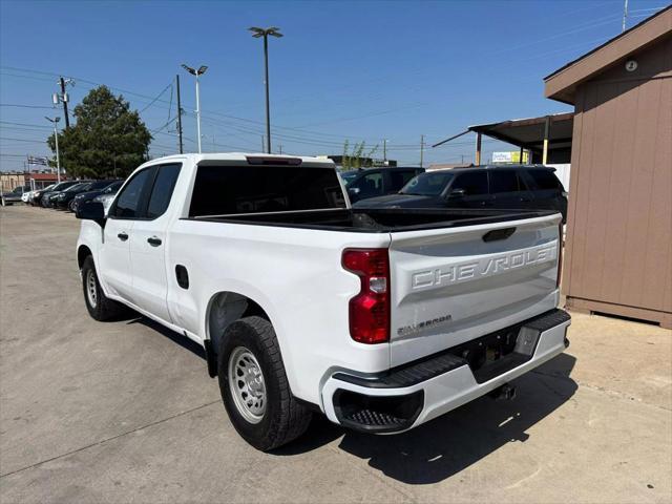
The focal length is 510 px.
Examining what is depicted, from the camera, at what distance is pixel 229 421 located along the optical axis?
3781mm

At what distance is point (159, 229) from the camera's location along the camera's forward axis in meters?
4.24

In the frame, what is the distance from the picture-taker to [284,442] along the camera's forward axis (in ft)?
10.4

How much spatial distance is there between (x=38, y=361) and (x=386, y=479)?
12.7 feet

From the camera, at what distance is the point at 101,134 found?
1746 inches

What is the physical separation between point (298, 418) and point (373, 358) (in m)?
0.88

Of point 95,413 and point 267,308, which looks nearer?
point 267,308

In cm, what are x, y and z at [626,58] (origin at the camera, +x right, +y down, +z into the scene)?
(324, -216, 567)

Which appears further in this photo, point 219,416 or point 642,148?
point 642,148

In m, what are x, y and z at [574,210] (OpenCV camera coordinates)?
(2.97, -0.52, 6.32)

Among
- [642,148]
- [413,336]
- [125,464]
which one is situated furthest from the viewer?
[642,148]

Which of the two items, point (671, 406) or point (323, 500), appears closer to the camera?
point (323, 500)

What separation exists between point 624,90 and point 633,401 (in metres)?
3.64

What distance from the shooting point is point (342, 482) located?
9.86 feet

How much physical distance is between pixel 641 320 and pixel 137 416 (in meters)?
5.51

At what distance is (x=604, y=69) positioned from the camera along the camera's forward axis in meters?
5.81

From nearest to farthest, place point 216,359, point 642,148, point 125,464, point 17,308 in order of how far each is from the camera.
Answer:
point 125,464, point 216,359, point 642,148, point 17,308

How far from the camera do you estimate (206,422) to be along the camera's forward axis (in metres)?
3.77

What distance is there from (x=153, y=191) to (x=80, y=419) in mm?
2004

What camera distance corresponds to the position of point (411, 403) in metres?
2.52

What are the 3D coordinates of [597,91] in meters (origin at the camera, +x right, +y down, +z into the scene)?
(3.10, -1.90, 6.02)

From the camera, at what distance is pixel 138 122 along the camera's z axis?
46.2m

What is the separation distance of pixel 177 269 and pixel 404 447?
2.15m
